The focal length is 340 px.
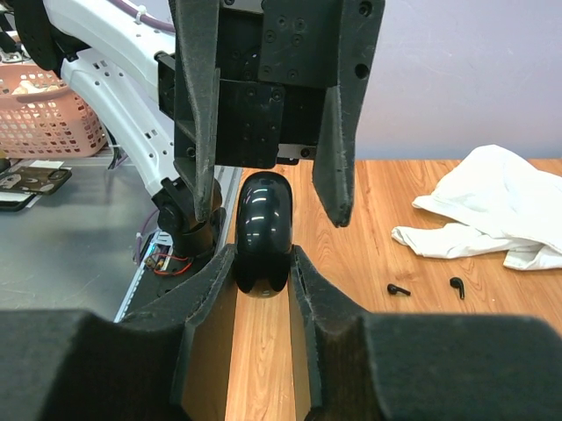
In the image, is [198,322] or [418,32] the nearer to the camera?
[198,322]

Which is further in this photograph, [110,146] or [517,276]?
[110,146]

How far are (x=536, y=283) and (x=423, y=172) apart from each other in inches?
11.61

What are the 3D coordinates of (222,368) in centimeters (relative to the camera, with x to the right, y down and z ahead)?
(-1.7, 4.8, 10.0)

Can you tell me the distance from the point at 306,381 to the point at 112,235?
61.0 cm

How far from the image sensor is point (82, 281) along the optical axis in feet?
1.721

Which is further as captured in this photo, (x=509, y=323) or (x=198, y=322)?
(x=198, y=322)

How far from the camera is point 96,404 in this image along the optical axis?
0.121ft

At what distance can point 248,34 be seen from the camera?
17.0 cm

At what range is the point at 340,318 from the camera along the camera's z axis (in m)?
0.074

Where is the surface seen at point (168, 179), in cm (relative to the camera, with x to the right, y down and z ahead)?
(-14.4, -3.8, 44.5)

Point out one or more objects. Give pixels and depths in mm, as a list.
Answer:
- cloth (492,210): 554 mm
- glossy black case (263,220): 116 mm

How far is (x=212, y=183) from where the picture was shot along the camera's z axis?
13.7 cm

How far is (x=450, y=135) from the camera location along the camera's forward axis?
0.735 metres

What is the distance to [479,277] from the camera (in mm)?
500

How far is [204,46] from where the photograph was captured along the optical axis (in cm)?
15.2

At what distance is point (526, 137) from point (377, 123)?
0.324 metres

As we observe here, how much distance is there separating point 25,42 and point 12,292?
0.360 metres
